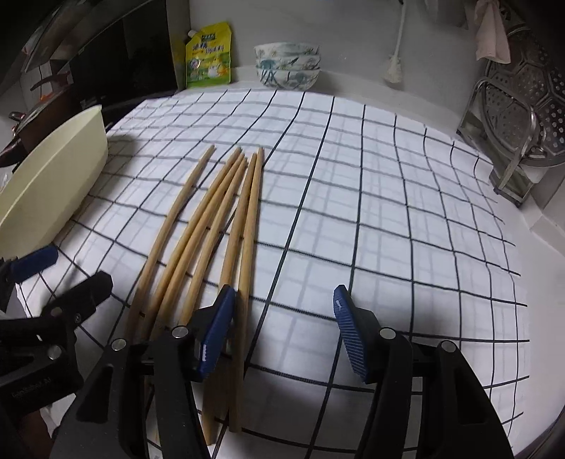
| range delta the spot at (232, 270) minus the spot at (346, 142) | -10 centimeters |
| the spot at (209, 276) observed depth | 13 centimeters |
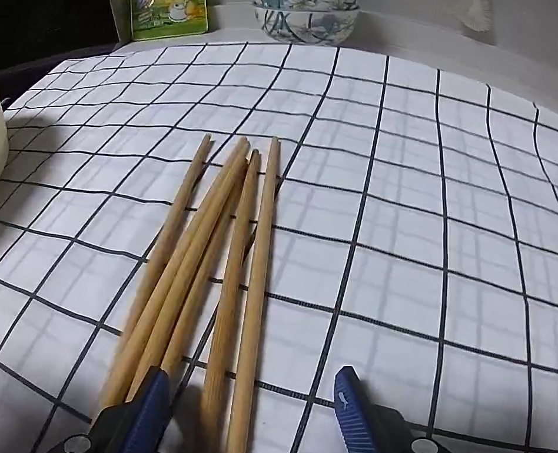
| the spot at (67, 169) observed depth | 23 centimeters |
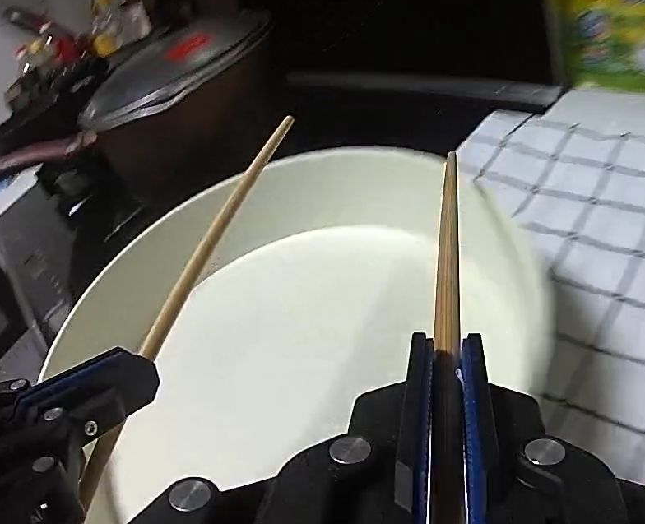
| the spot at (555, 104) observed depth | 44 centimeters |
